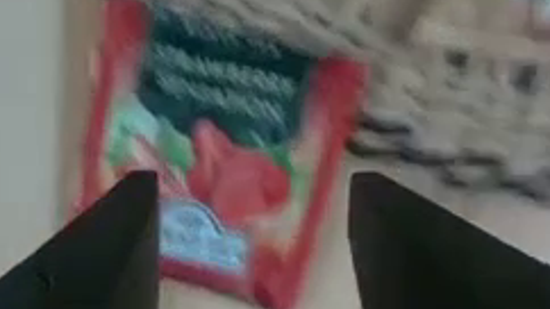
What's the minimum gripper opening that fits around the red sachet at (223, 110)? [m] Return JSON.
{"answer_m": 0.065}
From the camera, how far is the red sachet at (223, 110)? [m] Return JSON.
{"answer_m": 0.185}
